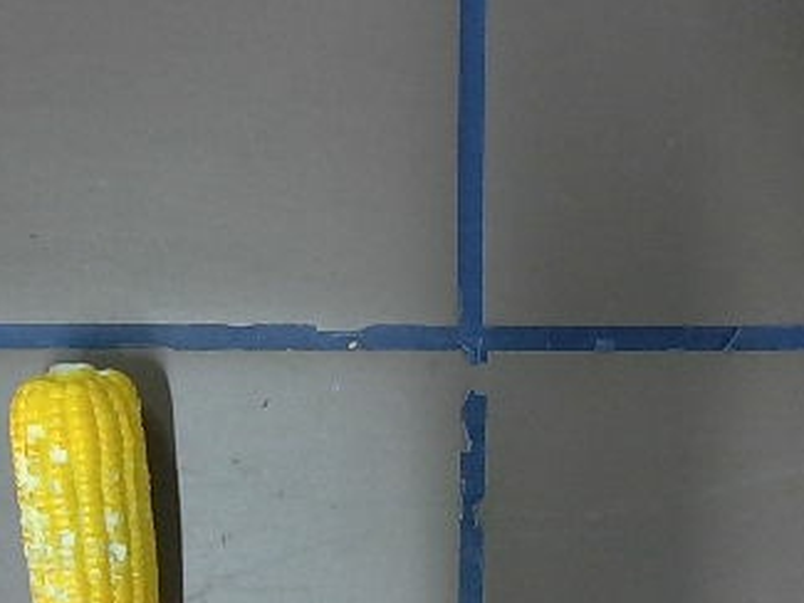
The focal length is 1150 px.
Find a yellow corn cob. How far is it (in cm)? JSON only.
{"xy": [80, 468], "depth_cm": 44.0}
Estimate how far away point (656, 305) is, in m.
0.460
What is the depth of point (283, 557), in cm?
48.2
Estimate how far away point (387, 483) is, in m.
0.475
